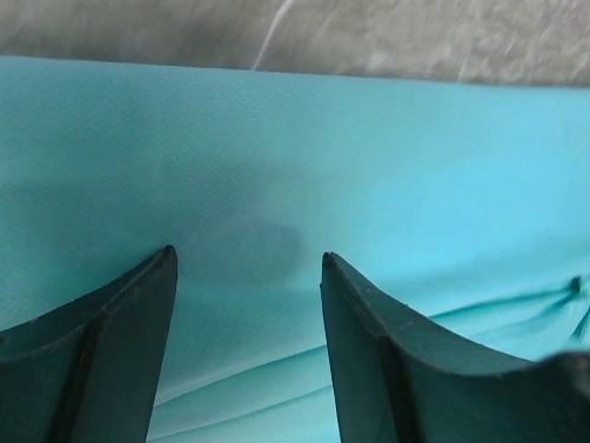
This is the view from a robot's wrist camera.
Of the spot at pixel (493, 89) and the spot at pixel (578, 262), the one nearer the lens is the spot at pixel (493, 89).
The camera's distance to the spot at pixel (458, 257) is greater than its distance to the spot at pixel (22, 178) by 4.5 in.
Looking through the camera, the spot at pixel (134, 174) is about 5.2 in away.
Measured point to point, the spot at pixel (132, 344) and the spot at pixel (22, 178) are 2.1 in apart.
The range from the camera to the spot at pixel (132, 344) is 4.1 in.
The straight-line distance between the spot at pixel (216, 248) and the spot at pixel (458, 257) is 5.0 in.
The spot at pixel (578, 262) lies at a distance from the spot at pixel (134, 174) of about 10.6 in.
